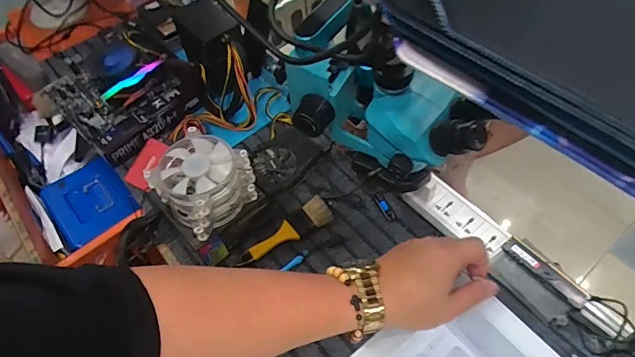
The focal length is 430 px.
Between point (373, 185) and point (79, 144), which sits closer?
point (373, 185)

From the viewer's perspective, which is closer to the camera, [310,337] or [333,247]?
[310,337]

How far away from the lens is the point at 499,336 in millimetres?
607

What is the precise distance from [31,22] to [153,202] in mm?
741

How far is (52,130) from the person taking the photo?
3.735ft

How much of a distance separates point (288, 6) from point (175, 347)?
3.871 feet

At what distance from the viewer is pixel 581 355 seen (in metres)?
0.64

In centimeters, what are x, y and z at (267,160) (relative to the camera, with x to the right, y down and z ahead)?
(-9.7, -3.5, 83.3)

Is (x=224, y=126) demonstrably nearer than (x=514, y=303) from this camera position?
No

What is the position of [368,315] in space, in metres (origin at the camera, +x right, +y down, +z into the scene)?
(0.049, 0.132, 0.417)

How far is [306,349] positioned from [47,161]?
88.5 cm

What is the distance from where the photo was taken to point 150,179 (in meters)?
0.68

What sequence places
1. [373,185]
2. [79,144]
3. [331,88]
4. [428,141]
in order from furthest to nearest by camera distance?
[79,144] → [373,185] → [331,88] → [428,141]

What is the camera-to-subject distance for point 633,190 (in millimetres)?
207

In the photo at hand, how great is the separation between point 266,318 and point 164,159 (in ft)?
1.33

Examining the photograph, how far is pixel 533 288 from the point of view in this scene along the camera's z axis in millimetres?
653

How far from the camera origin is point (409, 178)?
0.65 meters

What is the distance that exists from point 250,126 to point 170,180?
280mm

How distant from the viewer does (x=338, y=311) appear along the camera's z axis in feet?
1.32

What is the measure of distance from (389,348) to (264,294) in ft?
0.54

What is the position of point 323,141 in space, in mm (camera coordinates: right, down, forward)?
(12, -76, 885)

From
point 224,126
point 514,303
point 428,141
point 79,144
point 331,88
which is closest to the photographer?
point 428,141

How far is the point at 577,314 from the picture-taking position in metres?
0.64
